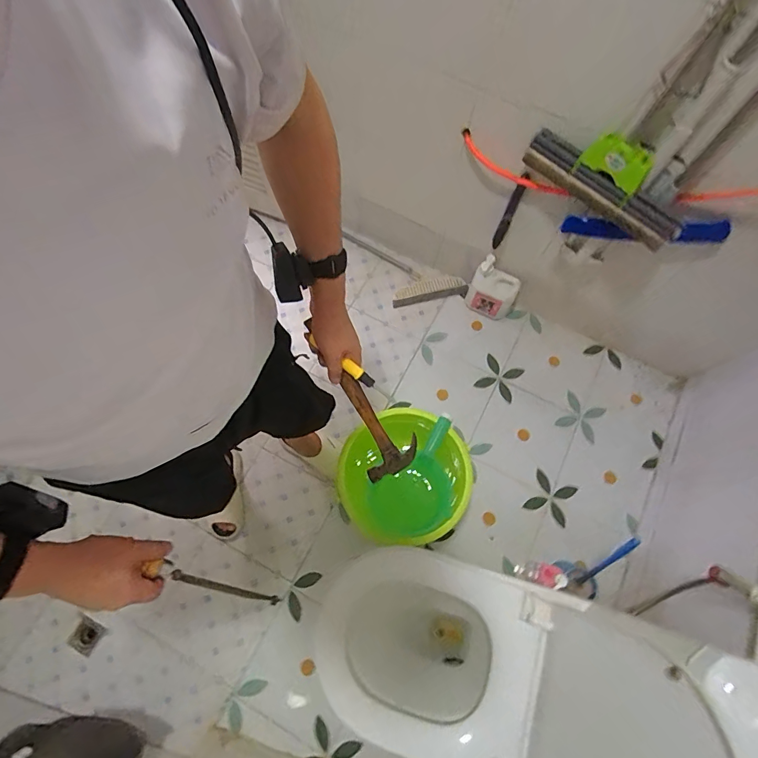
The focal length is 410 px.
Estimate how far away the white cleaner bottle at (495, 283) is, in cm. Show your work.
Edge pixels: (495, 255), (469, 308)
Real size ≈ 20.2 cm
Apparent size = √((495 − 469)² + (308 − 255)²) = 59 px
Distance = focal length × real size ÷ apparent size = 410 × 20.2 ÷ 59 = 140.4 cm
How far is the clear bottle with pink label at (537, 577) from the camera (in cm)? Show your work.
Edge pixels: (513, 567), (568, 582)
Real size ≈ 15.2 cm
Apparent size = √((568 − 513)² + (582 − 567)²) = 57 px
Distance = focal length × real size ÷ apparent size = 410 × 15.2 ÷ 57 = 109.3 cm
